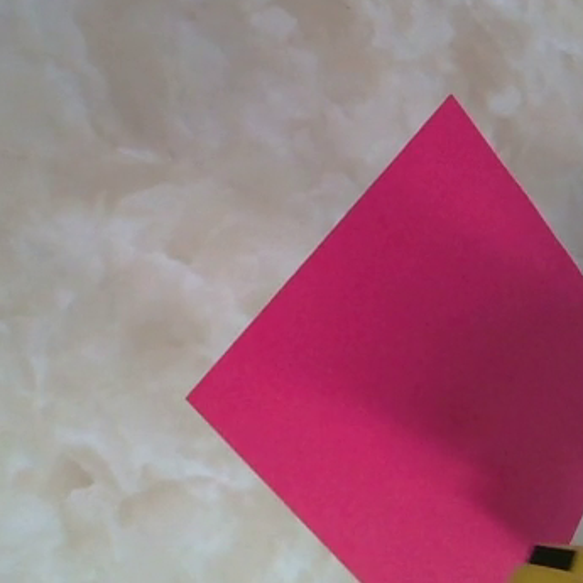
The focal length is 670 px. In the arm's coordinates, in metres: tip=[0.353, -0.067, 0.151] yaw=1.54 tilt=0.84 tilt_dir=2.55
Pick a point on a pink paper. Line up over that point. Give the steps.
Pink paper: pixel (424, 392)
Spot straight below the gripper: (50, 391)
Gap right in the picture ≈ 0.154 m
Gap up in the picture ≈ -0.003 m
Picture right, in the arm's axes = (cos(yaw), sin(yaw)) = (cos(1.54), sin(1.54)) = (0.031, 1.000)
Picture up, in the arm's axes = (-sin(yaw), cos(yaw)) = (-1.000, 0.031)
Move = gap right · picture right + gap up · picture up = 0.154 · (0.031, 1.000) + (-0.003) · (-1.000, 0.031) = (0.008, 0.154) m
Goal = tip + move = (0.353, -0.067) + (0.008, 0.154) = (0.361, 0.087) m
Length of the move = √(0.008² + 0.154²) = 0.154 m
Lined up before the move (within 0.02 m)? 0.154 ≥ 0.02, so no
